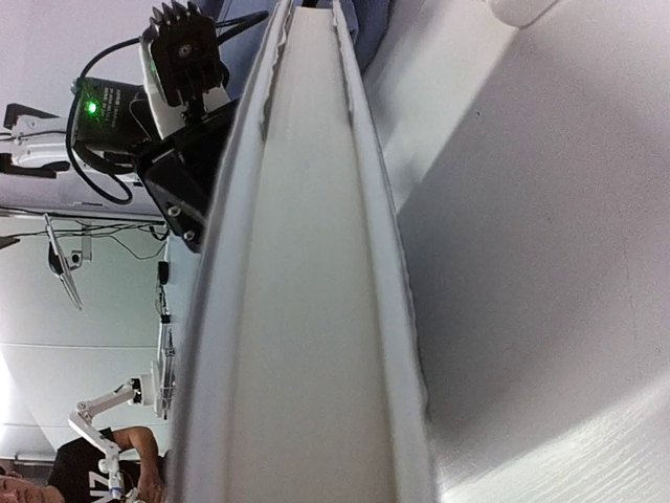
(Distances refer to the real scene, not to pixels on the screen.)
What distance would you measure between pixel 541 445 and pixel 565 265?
0.080 metres

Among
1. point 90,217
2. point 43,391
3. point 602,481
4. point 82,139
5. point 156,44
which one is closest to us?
point 602,481

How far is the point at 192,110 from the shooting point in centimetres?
20.9

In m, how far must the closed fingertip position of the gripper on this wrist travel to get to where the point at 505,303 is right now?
0.101

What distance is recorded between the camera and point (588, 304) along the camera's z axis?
115 mm

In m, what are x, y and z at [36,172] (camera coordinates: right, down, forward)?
(-0.729, -0.200, 0.685)

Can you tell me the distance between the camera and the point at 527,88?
0.457ft

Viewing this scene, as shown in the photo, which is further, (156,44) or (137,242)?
(137,242)

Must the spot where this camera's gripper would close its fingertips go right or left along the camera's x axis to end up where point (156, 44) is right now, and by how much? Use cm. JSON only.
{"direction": "left", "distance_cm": 8.3}

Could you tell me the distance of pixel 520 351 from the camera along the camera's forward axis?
141mm

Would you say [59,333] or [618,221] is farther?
[59,333]

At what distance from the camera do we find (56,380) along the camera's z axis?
1.685m

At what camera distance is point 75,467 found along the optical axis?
3.163ft

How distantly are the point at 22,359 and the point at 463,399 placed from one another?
231.2 cm

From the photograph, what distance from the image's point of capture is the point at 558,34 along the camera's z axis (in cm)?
12.1

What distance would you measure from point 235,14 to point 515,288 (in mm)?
368

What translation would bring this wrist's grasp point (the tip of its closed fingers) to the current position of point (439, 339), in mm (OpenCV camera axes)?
(57, -5, 89)

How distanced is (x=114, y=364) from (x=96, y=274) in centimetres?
70.4

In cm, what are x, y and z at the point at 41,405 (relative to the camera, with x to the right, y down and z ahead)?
(-195.6, 104.4, 177.5)

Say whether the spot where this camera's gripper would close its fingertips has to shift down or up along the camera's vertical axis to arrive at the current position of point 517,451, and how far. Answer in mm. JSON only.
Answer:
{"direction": "down", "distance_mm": 41}

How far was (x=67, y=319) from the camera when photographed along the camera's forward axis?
4.871 feet

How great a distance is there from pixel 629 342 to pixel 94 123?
0.324m

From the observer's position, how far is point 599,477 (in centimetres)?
9.7

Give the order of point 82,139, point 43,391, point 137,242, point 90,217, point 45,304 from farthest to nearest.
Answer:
point 43,391 > point 45,304 > point 137,242 > point 90,217 > point 82,139

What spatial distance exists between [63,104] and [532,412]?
975 millimetres

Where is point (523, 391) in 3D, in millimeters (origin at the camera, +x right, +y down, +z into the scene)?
(88, 62, 137)

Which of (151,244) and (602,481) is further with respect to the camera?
(151,244)
